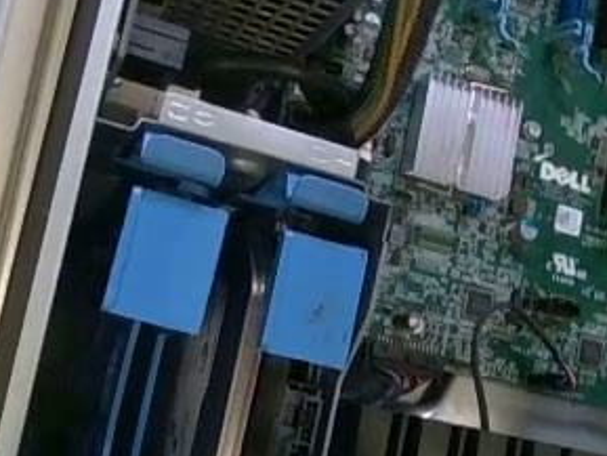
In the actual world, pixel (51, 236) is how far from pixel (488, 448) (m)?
The distance is about 0.164 meters.
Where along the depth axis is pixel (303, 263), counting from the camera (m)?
The depth is 0.174 meters.
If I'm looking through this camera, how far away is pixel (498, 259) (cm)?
Around 34.7 centimeters.
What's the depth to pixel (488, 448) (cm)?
Pixel (488, 448) sits about 25.4 centimeters away.
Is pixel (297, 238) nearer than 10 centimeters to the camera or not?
no
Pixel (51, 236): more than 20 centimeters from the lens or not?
no
